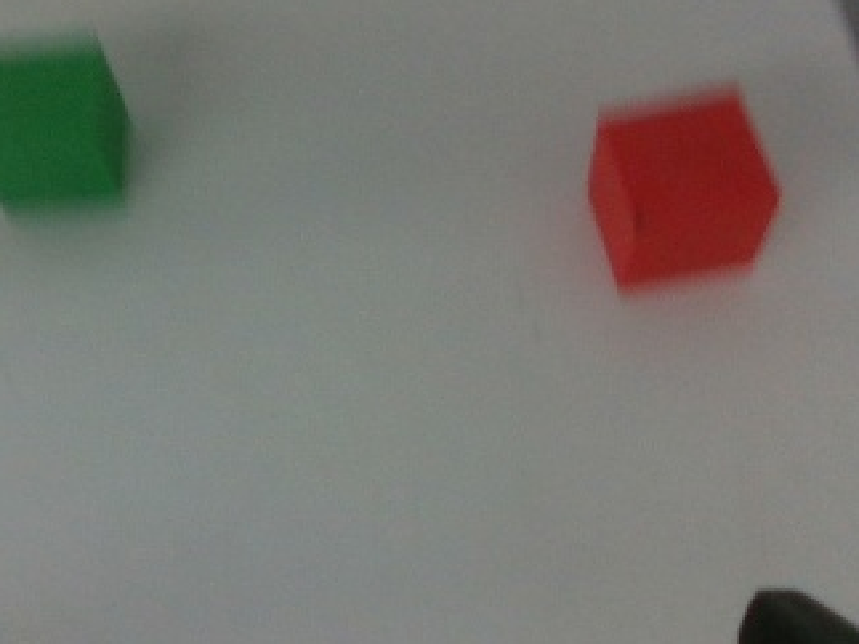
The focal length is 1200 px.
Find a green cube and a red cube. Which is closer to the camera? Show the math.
Green cube: pixel (49, 123), depth ≈ 48.4 cm
Red cube: pixel (682, 187), depth ≈ 42.8 cm
Comparison: 42.8 < 48.4
Closer: red cube
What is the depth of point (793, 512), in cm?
41.6
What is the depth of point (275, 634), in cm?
41.9
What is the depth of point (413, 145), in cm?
51.5
